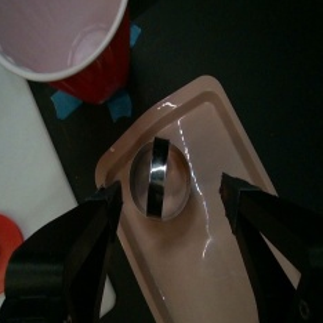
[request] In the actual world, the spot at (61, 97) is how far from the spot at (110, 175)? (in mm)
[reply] About 103 mm.
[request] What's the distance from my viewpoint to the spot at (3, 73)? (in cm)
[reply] About 28.1 cm.
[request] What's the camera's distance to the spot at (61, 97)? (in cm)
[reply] About 27.9 cm.
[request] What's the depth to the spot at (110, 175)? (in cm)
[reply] About 26.5 cm.
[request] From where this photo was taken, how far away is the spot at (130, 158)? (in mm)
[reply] About 268 mm.
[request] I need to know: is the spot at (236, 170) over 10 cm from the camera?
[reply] Yes.
